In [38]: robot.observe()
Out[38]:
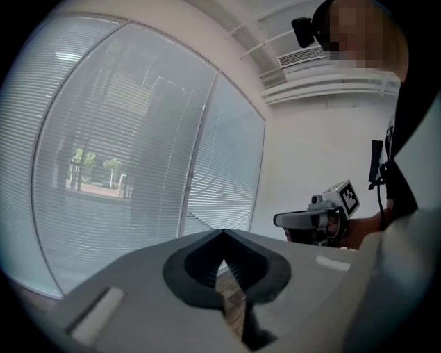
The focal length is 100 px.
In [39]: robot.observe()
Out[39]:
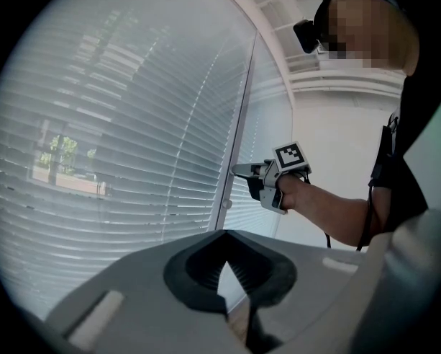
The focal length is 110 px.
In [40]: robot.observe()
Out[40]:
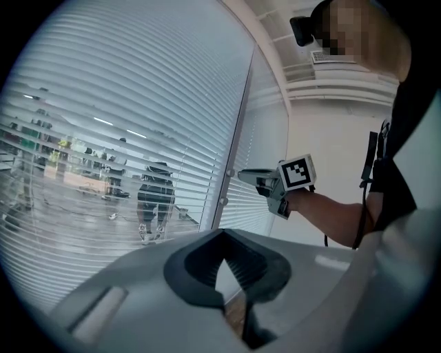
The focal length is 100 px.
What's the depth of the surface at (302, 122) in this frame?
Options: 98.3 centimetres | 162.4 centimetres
98.3 centimetres
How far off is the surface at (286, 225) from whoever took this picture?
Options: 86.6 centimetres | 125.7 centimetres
86.6 centimetres
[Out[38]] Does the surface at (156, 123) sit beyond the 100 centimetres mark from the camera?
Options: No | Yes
No
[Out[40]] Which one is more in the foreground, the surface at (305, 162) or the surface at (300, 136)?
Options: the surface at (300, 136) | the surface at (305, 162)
the surface at (305, 162)
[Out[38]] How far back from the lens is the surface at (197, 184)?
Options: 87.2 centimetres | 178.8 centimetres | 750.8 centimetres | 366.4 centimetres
87.2 centimetres
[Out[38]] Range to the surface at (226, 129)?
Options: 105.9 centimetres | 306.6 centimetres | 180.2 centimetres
105.9 centimetres
